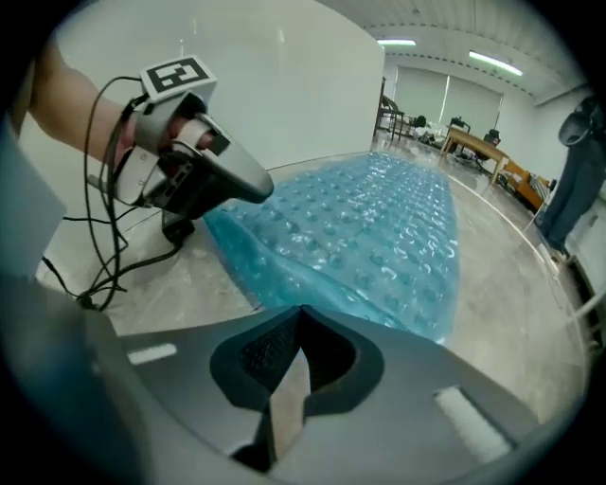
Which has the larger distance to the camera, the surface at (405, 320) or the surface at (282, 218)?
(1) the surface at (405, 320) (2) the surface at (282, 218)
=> 2
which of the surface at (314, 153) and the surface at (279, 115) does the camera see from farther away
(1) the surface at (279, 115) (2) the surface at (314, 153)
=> 2
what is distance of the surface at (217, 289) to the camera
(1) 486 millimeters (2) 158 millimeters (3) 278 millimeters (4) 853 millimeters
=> 2
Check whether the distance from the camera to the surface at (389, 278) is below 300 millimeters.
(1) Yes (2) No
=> 1
